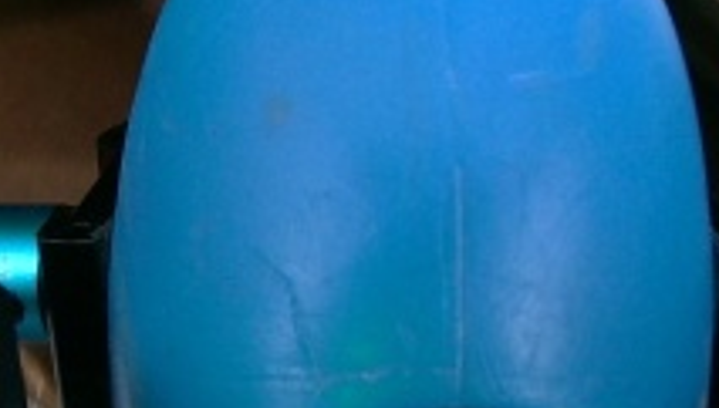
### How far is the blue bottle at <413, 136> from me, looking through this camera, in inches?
2.6 inches.

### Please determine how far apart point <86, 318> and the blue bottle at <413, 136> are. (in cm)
I get 4.3 centimetres.

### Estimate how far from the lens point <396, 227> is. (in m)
Roughly 0.064 metres from the viewpoint.

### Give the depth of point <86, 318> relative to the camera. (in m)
The camera is 0.081 metres from point <86, 318>.

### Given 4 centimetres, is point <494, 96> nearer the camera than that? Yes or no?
No

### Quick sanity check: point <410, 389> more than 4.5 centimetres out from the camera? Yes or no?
Yes

